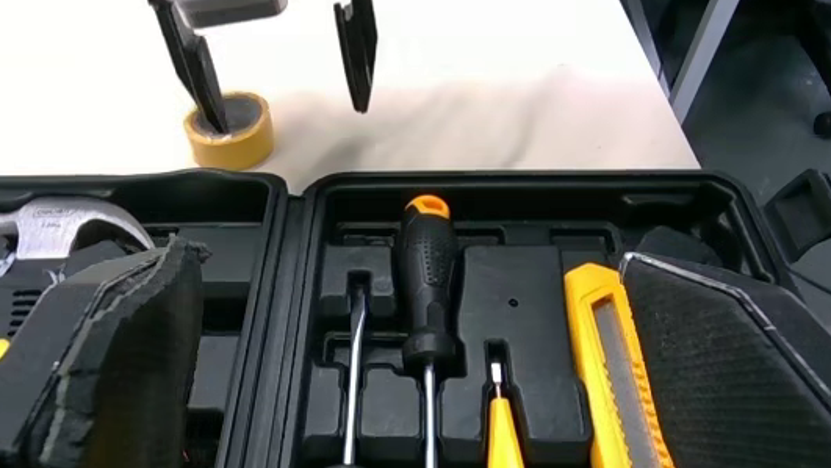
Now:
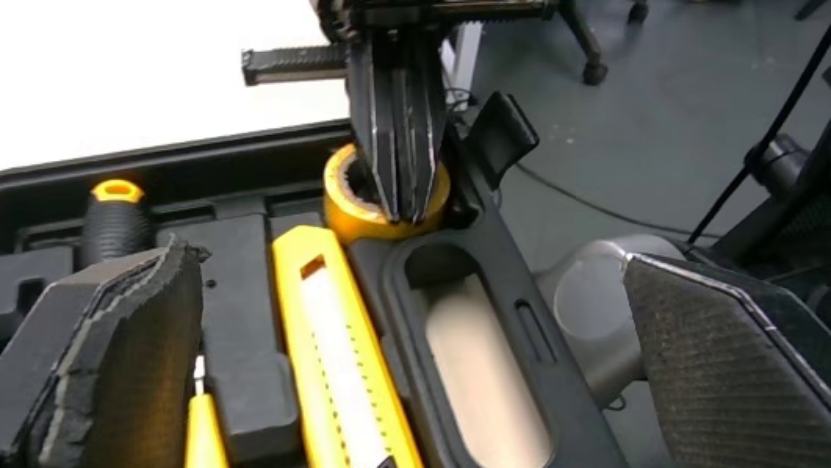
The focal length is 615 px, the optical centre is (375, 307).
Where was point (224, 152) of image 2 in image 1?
[532, 184]
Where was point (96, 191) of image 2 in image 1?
[415, 203]
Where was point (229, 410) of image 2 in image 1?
[528, 417]
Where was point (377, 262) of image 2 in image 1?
hidden
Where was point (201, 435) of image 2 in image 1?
[500, 433]
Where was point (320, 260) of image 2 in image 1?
[609, 298]
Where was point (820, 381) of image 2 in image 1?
on the gripper
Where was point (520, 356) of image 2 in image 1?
hidden
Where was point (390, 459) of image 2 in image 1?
out of view
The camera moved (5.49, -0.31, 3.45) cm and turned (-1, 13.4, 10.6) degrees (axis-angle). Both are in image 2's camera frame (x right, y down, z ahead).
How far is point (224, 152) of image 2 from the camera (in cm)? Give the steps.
In image 1: (532, 184)
Lens distortion: small
Corrected for the turn = (532, 184) rotated by (1, -13.4, -10.6) degrees = (361, 163)
Shift in x = 361 − 224 = 137 px
Pixels from centre = 361 − 375 = -14 px
Depth = (focal length × move right − pixels from centre × move ahead) / shift = (615 × 5.49 − (-14) × 3.45) / 137 = (3376.35 − (-48.3)) / 137 = 3424.65 / 137 = 25.0 cm
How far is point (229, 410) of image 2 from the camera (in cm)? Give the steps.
In image 1: (528, 417)
Lens distortion: small
Corrected for the turn = (528, 417) rotated by (1, -13.4, -10.6) degrees = (398, 387)
Shift in x = 398 − 229 = 169 px
Pixels from centre = 398 − 375 = 23 px
Depth = (focal length × move right − pixels from centre × move ahead) / shift = (615 × 5.49 − 23 × 3.45) / 169 = (3376.35 − 79.35) / 169 = 3297 / 169 = 19.5 cm
